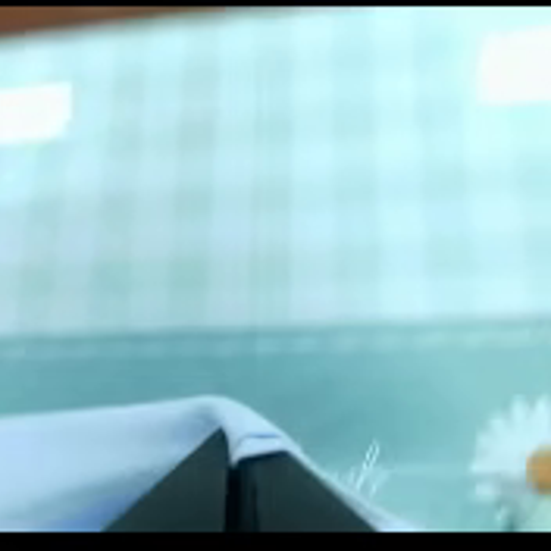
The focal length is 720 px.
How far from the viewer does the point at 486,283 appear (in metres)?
0.62

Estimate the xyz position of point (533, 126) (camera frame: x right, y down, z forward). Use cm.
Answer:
(23.4, -13.5, 67.9)

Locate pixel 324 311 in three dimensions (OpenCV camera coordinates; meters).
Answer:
(0.043, 0.032, 0.637)

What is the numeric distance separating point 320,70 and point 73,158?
0.890ft

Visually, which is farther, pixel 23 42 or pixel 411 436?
pixel 23 42

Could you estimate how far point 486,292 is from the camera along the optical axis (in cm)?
61.7

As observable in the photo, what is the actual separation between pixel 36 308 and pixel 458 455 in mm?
412

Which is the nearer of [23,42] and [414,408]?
[414,408]

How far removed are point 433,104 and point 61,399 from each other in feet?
1.47

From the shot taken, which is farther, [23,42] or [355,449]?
[23,42]

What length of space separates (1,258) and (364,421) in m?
0.40

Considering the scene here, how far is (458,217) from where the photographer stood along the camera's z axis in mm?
653

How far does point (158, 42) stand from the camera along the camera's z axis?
78.9cm

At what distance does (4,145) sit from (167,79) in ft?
0.63

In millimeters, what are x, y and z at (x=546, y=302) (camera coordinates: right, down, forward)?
(221, 22, 604)

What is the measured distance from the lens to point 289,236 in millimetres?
672

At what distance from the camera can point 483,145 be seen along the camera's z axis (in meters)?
0.68

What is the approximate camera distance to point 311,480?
0.15m

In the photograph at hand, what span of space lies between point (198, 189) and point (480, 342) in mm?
302

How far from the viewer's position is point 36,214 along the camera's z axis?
0.73 metres

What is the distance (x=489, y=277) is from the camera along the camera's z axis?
2.044 ft
